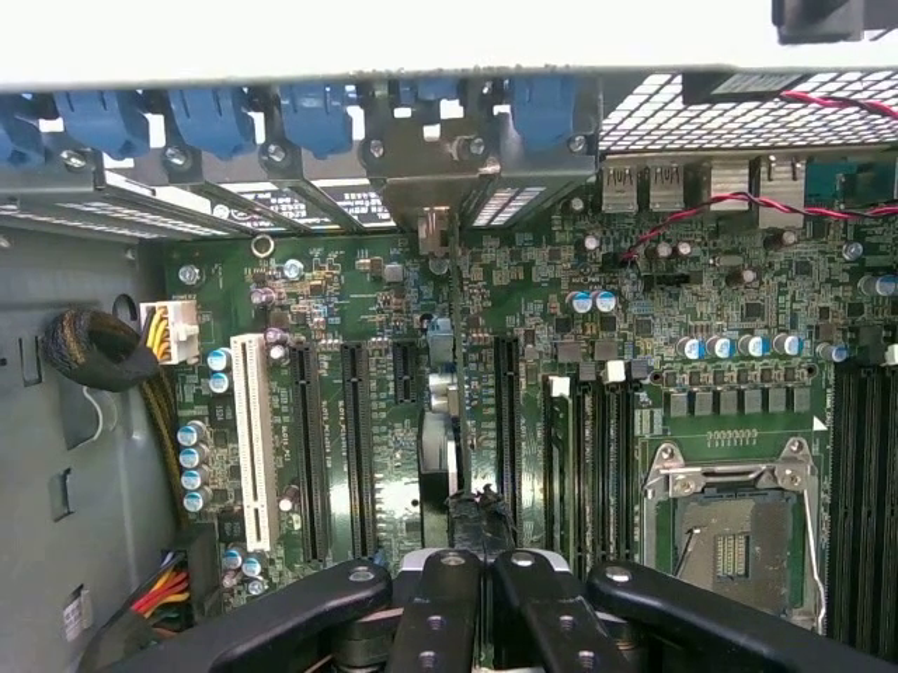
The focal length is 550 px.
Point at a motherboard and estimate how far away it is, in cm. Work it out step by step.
Pixel: (647, 410)
Edges: (177, 378), (888, 407)
Apparent span = √((888 - 177)² + (407 - 378)²) = 712 px
Actual span ≈ 29.7 cm
Depth = focal length × actual span / apparent span = 550 × 29.7 / 712 = 22.9 cm
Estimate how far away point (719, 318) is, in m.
0.227
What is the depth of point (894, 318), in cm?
22.9
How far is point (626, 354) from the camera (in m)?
0.227
